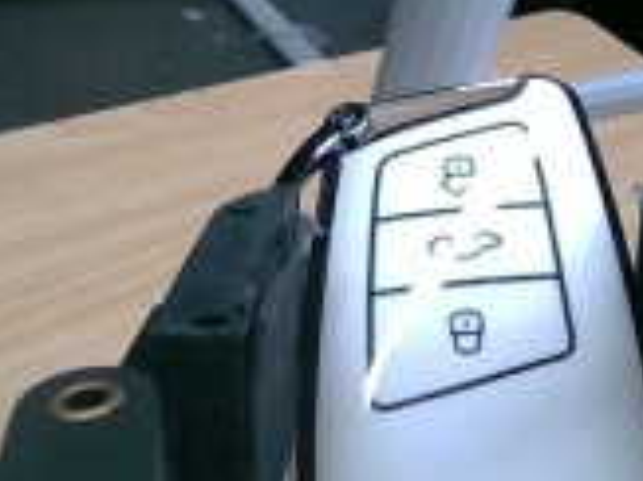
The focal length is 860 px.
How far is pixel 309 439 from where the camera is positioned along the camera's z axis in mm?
91

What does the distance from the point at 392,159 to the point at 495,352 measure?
0.095 ft

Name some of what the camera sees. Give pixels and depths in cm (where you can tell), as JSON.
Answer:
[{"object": "metal ring", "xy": [329, 139]}, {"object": "white car key fob", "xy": [467, 388], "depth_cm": 9.0}]

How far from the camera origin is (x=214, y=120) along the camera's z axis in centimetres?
46.3

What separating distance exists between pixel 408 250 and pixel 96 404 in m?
0.041

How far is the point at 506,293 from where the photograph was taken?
0.094 m

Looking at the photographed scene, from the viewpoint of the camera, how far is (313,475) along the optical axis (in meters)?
0.089

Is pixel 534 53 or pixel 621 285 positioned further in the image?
pixel 534 53

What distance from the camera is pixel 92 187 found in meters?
0.412

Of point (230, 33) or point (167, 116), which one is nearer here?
point (167, 116)

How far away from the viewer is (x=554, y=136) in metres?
0.108

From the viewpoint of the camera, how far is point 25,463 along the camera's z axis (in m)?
0.062

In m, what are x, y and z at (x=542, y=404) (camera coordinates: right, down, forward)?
(0.023, 0.017, 0.088)

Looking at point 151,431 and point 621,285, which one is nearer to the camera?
point 151,431

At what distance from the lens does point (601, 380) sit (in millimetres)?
88

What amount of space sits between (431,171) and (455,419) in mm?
32

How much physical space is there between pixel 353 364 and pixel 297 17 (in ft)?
6.010

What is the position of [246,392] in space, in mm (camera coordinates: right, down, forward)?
(-6, 13, 75)
